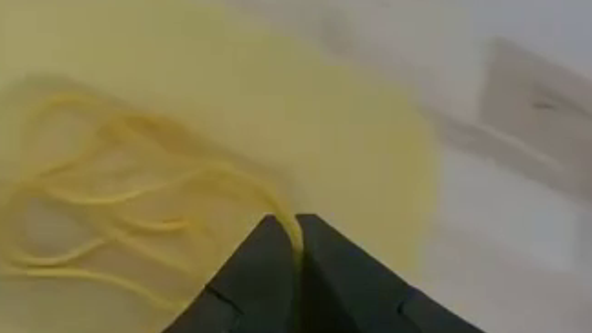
extra camera distance point (466, 183) compared to point (159, 94) (inches):
1.4
extra camera distance point (443, 4) compared to point (159, 246) (inches):
2.7
shallower of point (209, 15) and point (340, 262):
point (340, 262)
est. distance point (159, 70) to point (340, 262) (inches):
5.4
viewer distance to point (159, 70) (inches):
8.0
point (466, 183) distance from point (159, 94) (inches):
4.8
